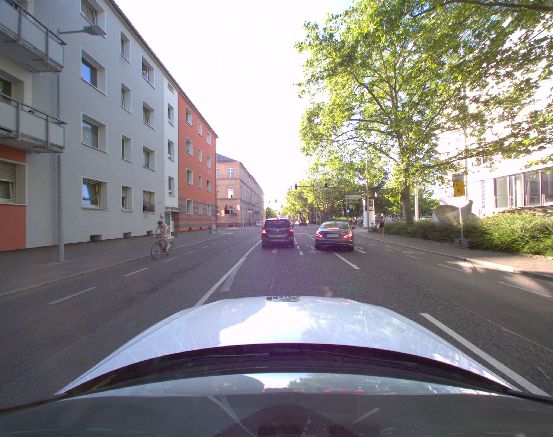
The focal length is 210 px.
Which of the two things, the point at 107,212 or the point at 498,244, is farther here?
the point at 107,212

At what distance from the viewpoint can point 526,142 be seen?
694cm

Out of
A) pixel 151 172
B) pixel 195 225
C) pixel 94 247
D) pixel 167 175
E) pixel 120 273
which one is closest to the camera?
pixel 120 273

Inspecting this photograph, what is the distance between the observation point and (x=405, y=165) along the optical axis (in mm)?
13518

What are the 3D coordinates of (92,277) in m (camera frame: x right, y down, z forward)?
(-5.63, 1.77, 6.21)

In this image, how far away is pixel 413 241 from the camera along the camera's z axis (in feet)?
42.3

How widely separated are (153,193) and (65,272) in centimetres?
825

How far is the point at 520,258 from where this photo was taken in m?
7.04

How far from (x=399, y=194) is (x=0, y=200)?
20.2 meters

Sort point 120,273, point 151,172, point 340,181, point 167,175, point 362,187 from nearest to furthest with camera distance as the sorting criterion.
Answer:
point 120,273, point 151,172, point 167,175, point 340,181, point 362,187

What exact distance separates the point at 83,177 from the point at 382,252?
13569 millimetres

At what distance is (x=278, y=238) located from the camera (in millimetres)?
10662

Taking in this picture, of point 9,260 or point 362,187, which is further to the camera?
point 362,187

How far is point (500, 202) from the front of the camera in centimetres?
2131

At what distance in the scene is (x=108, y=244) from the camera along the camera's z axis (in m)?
10.3

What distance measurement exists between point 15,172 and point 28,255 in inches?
108

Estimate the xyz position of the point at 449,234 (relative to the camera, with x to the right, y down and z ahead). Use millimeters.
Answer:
(8966, 894, 10980)

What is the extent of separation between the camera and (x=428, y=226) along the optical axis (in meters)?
12.6

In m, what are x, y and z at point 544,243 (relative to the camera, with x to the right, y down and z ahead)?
(8.86, 0.86, 6.94)

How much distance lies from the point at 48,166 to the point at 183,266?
6184 mm

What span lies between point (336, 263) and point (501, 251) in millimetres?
7069

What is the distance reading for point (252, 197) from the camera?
60.0 m

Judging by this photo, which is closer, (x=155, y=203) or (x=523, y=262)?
(x=523, y=262)
